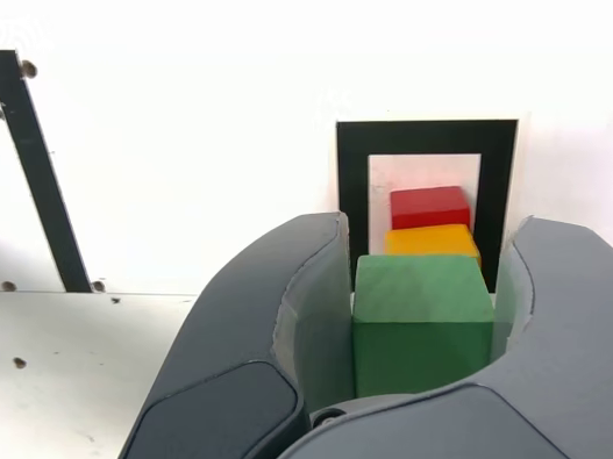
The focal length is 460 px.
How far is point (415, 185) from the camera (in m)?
0.26
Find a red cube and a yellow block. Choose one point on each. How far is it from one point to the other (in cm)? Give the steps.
Red cube: pixel (423, 206), depth ~ 23.3 cm
Yellow block: pixel (441, 239), depth ~ 21.6 cm
Gap in the image plane ~ 1.9 cm
Depth gap = 23.3 - 21.6 = 1.7 cm
Total distance = sqrt(gap in the image plane**2 + depth gap**2) = sqrt(1.9**2 + 1.7**2) = 2.5 cm
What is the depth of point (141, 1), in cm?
22.8
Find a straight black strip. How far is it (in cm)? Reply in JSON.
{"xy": [2, 63], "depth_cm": 24.5}
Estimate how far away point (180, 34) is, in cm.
23.3
